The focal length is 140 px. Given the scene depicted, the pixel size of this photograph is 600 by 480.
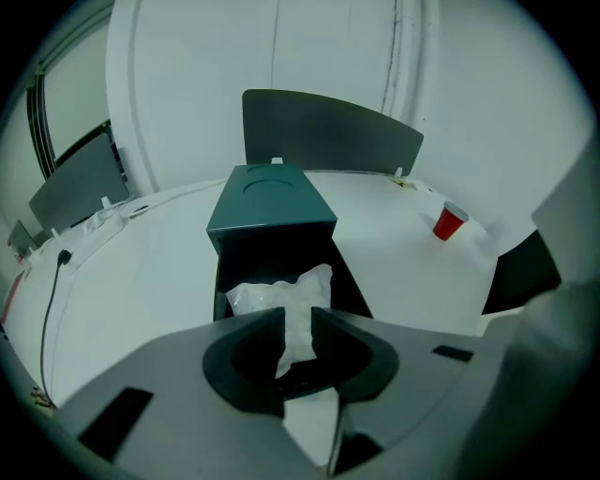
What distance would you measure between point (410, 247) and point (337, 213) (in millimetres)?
167

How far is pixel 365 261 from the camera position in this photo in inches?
8.20

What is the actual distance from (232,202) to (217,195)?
0.21m

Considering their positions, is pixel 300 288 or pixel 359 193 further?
pixel 359 193

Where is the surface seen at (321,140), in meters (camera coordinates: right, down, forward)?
(0.070, -0.329, 0.408)

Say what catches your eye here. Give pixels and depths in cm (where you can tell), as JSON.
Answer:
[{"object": "box", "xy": [273, 202], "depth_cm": 18.1}, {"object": "dark partition panel", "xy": [328, 130], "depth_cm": 39.0}, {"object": "cup", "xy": [451, 222]}, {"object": "bag", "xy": [280, 298], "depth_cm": 12.2}, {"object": "tray", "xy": [349, 282], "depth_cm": 13.1}]

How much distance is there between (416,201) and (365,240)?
15.50 inches

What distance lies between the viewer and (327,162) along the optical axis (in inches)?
18.74

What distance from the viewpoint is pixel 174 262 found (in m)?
0.18

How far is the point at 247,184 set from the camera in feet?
0.73

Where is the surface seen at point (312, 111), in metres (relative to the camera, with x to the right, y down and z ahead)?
(0.038, -0.382, 0.333)

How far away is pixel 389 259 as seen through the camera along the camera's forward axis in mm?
215

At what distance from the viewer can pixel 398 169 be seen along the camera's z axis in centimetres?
57.6

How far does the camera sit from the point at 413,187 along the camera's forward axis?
1.793 feet

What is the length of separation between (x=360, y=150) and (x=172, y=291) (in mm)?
663

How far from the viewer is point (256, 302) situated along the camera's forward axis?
0.12 meters

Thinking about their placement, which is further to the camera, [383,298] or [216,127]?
[216,127]

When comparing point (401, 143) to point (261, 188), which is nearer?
point (261, 188)
